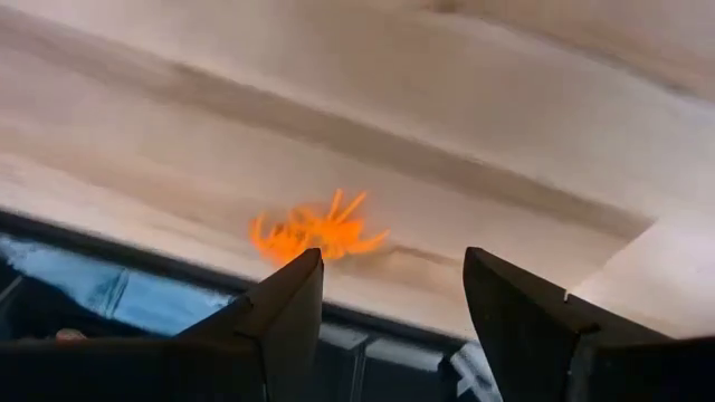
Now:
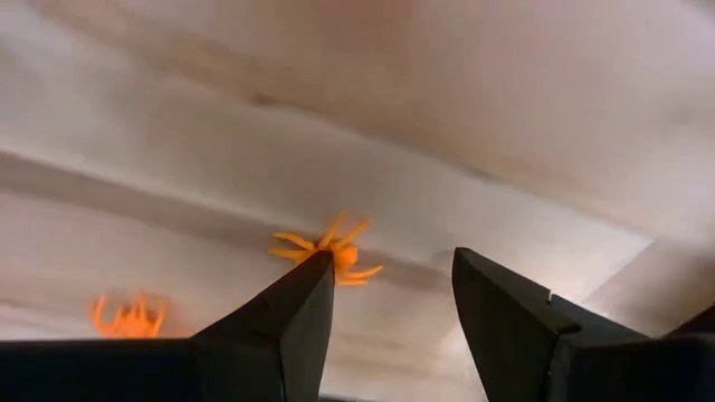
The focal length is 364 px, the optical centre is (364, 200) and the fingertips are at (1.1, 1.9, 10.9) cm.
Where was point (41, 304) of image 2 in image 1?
[213, 221]
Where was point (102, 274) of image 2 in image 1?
[265, 192]
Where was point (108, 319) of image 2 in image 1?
[262, 238]
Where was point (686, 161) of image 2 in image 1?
out of view
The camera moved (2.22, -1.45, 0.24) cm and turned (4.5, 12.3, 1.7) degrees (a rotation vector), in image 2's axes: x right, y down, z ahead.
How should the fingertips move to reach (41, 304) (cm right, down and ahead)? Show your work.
Match in image 1: (213, 221)
Lens distortion: small
Corrected for the turn = (213, 221) rotated by (-4.5, -12.3, -1.7) degrees = (110, 261)
Shift in x = 110 - 41 = 69 px
Pixels from centre = 110 - 364 = -254 px
Depth = (focal length · move right - pixels from centre · move ahead) / shift = (364 · 2.22 - (-254) · 0.24) / 69 = (808.08 - (-60.96)) / 69 = 869.04 / 69 = 12.6 cm
Right of the camera = (x - centre x) · depth / focal length = (41 - 364) · 12.6 / 364 = -11.2 cm
Down from the camera = (y - centre y) · depth / focal length = (304 - 200) · 12.6 / 364 = 3.6 cm
Offset = (right, down, depth) - fingertips = (-11.2, 3.6, 12.6) - (1.1, 1.9, 10.9) = (-12.3, 1.7, 1.7) cm
Between the fingers? no
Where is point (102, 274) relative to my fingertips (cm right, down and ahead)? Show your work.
Match in image 1: (265, 192)
Lens distortion: small
Corrected for the turn = (265, 192) rotated by (-4.5, -12.3, -1.7) degrees = (174, 226)
Shift in x = 174 - 102 = 72 px
Pixels from centre = 174 - 364 = -190 px
Depth = (focal length · move right - pixels from centre · move ahead) / shift = (364 · 2.22 - (-190) · 0.24) / 72 = (808.08 - (-45.6)) / 72 = 853.68 / 72 = 11.9 cm
Right of the camera = (x - centre x) · depth / focal length = (102 - 364) · 11.9 / 364 = -8.6 cm
Down from the camera = (y - centre y) · depth / focal length = (274 - 200) · 11.9 / 364 = 2.4 cm
Offset = (right, down, depth) - fingertips = (-8.6, 2.4, 11.9) - (1.1, 1.9, 10.9) = (-9.7, 0.5, 1.0) cm
Between the fingers? no
